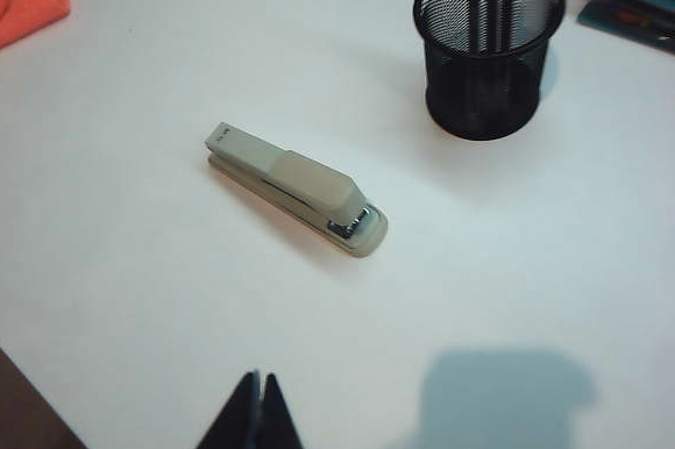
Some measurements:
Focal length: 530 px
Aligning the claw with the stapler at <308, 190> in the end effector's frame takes 0.4 centimeters right and 10.7 centimeters down.
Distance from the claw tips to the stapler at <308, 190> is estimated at 25.3 centimeters.
